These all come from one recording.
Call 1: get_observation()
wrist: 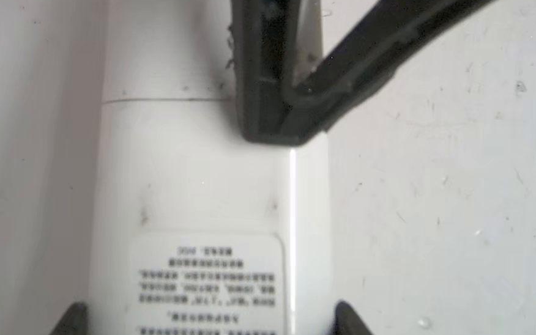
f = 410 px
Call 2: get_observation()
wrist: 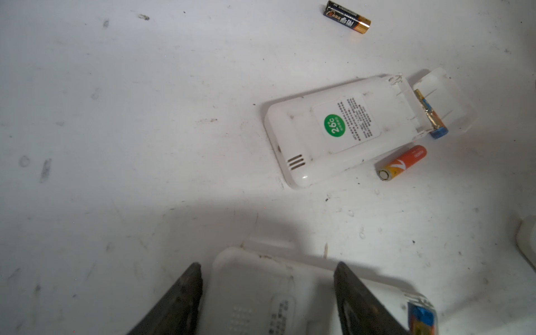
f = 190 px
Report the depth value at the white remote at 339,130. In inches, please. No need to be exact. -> 5 in.
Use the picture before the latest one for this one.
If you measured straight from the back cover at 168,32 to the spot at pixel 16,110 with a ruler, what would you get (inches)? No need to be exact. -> 6 in.
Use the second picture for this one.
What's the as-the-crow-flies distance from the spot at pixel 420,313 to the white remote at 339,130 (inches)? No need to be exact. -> 4 in.
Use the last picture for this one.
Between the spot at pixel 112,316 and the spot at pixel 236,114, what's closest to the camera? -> The spot at pixel 112,316.
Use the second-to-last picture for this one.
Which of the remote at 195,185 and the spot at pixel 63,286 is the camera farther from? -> The spot at pixel 63,286.
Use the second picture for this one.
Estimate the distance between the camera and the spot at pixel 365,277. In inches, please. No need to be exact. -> 5 in.
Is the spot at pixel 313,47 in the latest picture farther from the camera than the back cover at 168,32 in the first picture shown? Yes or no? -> Yes.
